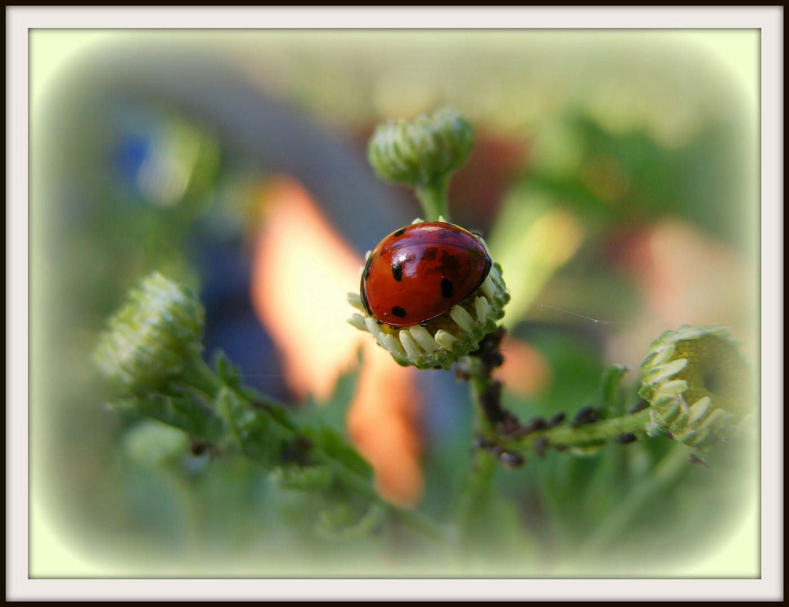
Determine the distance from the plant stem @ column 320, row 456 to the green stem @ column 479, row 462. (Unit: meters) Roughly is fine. About 0.01 m.
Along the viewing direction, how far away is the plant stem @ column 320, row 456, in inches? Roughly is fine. Roughly 2 in from the viewpoint.
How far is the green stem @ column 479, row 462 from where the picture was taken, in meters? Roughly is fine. Depth: 0.05 m.
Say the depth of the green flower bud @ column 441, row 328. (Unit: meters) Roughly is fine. Its depth is about 0.04 m.
